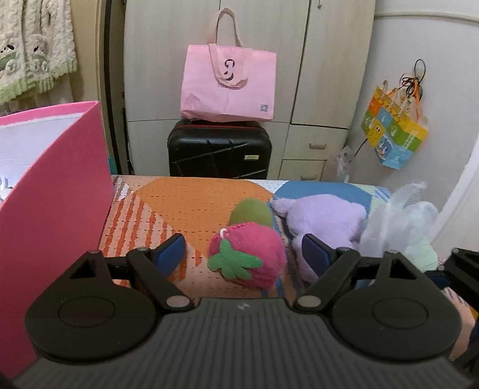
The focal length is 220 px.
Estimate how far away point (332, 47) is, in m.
0.77
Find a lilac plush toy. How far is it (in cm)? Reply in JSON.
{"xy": [323, 218], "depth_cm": 19.1}
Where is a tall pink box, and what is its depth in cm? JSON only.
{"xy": [54, 209], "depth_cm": 10.2}
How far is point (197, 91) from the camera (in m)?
0.68
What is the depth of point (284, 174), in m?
1.13
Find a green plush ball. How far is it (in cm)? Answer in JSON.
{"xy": [253, 212], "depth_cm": 18.6}
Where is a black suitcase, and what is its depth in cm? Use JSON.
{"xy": [220, 150], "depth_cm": 71.9}
